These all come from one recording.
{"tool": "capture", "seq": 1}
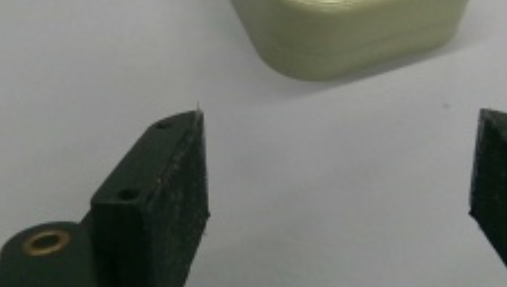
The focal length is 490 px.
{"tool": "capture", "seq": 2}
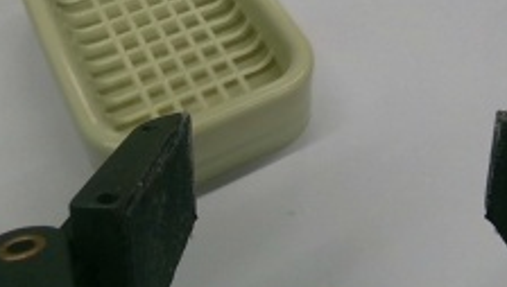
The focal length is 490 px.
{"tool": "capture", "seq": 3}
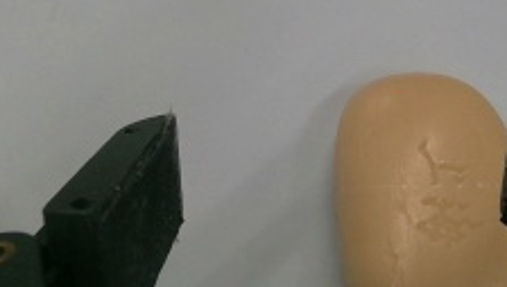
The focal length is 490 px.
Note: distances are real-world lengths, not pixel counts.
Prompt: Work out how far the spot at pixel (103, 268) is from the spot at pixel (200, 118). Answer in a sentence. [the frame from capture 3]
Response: My estimate is 113 mm.

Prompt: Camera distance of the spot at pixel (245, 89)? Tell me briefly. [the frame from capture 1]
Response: Close to 173 mm.

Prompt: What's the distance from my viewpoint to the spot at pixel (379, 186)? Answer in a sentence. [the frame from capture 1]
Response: I'd say 156 mm.

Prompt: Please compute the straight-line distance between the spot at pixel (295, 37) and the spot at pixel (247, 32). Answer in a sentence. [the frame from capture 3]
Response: My estimate is 19 mm.

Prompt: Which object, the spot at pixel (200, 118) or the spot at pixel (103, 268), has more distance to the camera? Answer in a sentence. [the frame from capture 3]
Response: The spot at pixel (200, 118) is farther.

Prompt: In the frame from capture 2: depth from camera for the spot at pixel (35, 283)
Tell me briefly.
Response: Somewhere near 64 mm.

